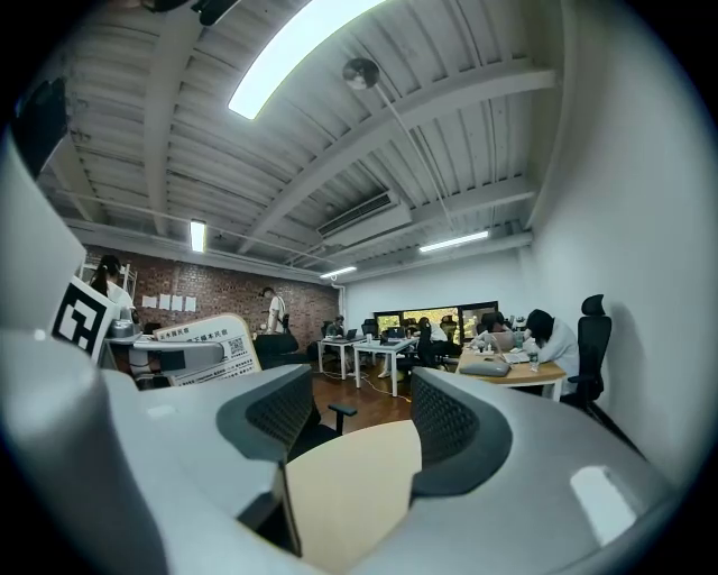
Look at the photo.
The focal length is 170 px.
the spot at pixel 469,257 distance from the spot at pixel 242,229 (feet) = 16.1
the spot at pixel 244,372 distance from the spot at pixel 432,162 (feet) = 7.8
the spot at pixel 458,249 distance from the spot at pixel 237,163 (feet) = 12.8
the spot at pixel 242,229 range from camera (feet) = 9.3
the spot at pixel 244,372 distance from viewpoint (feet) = 0.6
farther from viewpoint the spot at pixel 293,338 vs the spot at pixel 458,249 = spot at pixel 458,249
